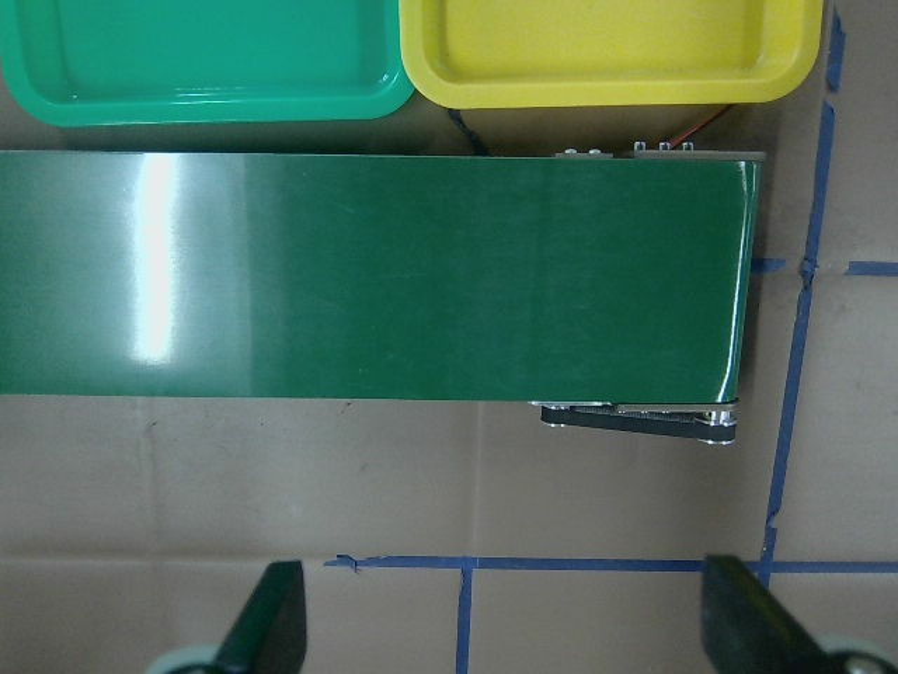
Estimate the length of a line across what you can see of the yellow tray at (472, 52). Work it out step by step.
True size ≈ 25.8 cm
Edges: (403, 54), (815, 54)
Size in the image = 815 - 403 = 412 px
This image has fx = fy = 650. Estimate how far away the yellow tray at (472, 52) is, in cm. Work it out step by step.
Depth = focal length · true size / size in the image = 650 · 25.8 / 412 = 40.7 cm
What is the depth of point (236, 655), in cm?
11.0
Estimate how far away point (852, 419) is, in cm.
48.9
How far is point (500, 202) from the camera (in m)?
0.38
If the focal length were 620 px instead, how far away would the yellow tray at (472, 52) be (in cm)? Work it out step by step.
Depth = focal length · true size / size in the image = 620 · 25.8 / 412 = 38.8 cm
